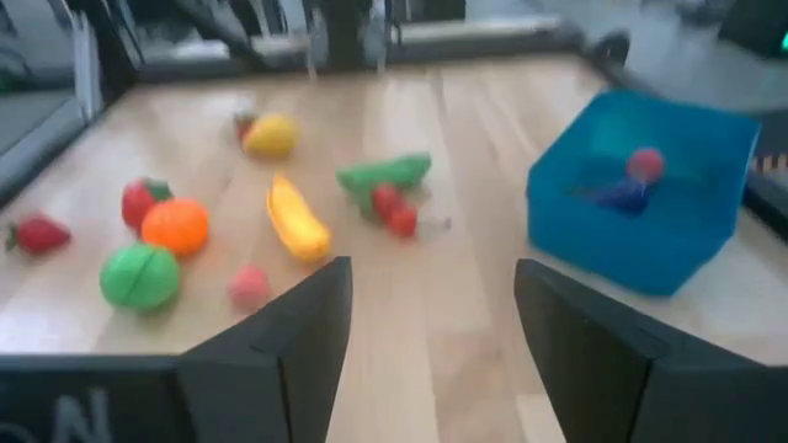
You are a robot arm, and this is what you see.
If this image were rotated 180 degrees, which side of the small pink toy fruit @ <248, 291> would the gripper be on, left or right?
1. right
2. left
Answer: 2
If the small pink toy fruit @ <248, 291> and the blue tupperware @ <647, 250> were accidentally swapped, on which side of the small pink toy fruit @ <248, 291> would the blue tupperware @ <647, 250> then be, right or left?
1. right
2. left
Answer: 2
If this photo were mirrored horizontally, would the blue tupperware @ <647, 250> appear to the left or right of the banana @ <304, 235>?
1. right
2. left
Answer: 2
